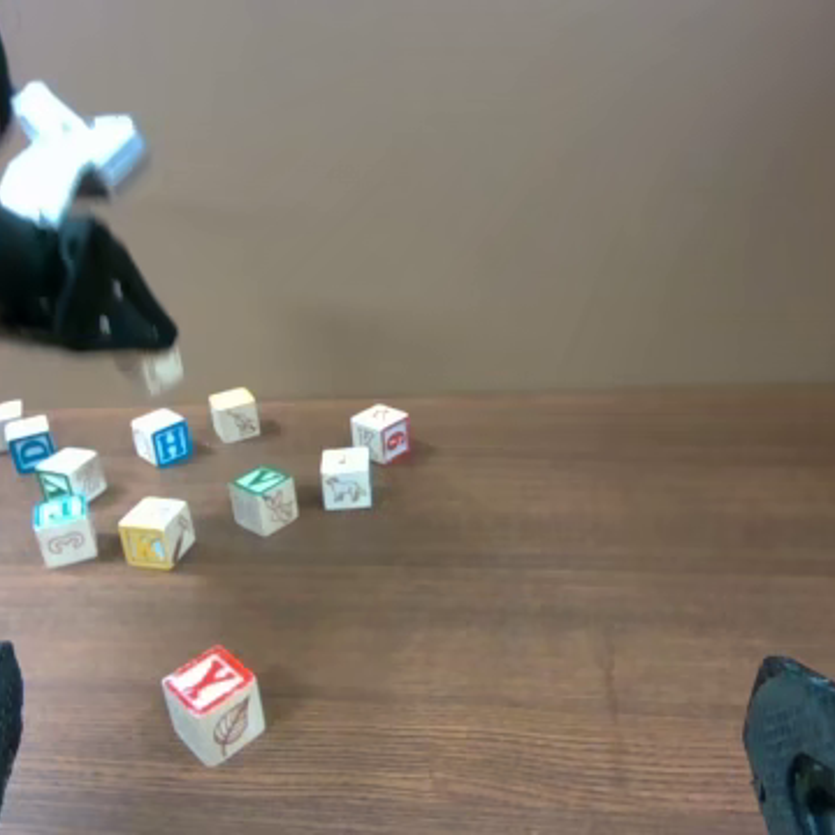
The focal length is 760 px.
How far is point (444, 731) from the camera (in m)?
0.321
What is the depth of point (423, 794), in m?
0.294
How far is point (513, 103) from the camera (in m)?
0.547
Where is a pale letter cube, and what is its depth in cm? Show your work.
Location: (214, 703)
Edges: (188, 665), (243, 746)
Apparent size = sqrt((243 - 188)^2 + (746 - 665)^2) = 98 px
Actual size: about 4.1 cm
Depth = focal length * actual size / apparent size = 760 * 4.1 / 98 = 31.8 cm
